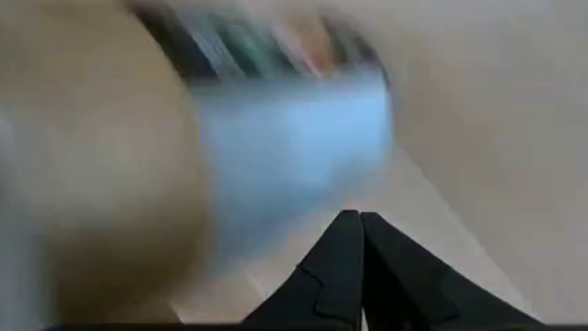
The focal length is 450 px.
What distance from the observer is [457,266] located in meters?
0.140

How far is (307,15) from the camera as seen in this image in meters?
0.144

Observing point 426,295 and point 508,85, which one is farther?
point 508,85

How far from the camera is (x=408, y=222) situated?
14.5 cm

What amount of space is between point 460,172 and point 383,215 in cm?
3.0

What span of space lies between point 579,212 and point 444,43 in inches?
2.34

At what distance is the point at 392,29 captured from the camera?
131 millimetres

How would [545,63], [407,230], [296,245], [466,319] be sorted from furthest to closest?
[296,245]
[407,230]
[545,63]
[466,319]

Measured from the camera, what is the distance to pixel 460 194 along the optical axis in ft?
0.439

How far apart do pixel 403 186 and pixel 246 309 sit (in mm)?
93

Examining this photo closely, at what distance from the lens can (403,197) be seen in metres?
0.144

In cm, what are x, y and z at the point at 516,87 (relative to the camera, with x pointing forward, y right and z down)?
(11.8, 6.1, -2.1)

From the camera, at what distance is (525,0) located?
111 millimetres

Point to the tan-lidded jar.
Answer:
(269,139)

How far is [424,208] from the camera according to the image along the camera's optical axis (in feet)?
0.462

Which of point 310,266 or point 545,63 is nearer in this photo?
point 310,266

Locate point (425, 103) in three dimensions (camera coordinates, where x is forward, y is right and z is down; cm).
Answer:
(13.2, 4.0, -1.9)

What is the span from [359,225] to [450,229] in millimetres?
56
